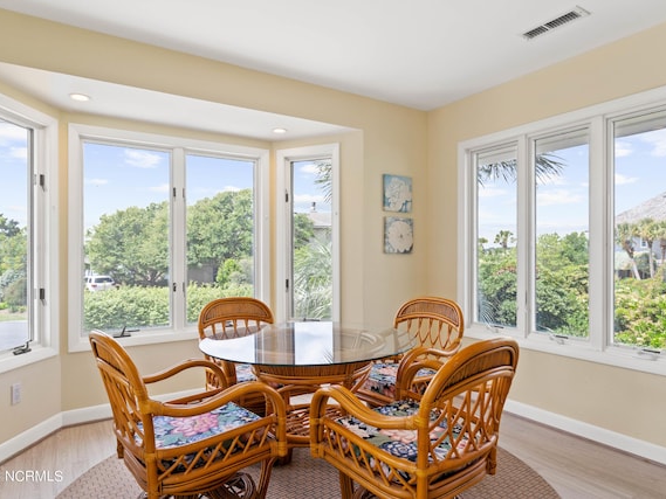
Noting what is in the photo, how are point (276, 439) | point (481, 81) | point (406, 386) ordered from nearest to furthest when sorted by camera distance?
point (276, 439) → point (406, 386) → point (481, 81)

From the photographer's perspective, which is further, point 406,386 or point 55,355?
point 55,355

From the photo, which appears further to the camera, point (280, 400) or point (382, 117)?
point (382, 117)

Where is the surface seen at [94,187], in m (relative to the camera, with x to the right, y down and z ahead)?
(-1.93, -0.50, 3.42)

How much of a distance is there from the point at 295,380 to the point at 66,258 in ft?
7.26

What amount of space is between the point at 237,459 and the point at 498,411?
105cm

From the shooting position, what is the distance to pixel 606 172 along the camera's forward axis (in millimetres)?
2903

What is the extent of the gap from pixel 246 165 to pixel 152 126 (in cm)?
90

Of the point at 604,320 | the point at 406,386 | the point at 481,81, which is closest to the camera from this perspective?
the point at 406,386

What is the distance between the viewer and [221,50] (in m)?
2.96

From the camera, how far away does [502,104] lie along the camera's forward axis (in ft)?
11.6

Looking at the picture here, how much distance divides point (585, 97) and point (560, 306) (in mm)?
1517

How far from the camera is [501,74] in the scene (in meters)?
3.34

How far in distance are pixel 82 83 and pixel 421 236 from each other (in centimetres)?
306

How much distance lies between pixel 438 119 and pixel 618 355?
2.53 meters

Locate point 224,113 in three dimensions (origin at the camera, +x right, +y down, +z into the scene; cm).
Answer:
(-85, -107, 332)

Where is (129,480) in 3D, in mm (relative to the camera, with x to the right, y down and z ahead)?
(-1149, 1308, 2385)

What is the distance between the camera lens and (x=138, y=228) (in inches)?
141

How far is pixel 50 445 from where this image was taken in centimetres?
281

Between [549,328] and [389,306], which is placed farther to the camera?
[389,306]

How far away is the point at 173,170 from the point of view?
3.72m

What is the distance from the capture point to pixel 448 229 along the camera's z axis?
13.2 ft

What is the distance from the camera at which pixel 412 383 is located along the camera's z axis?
7.99ft
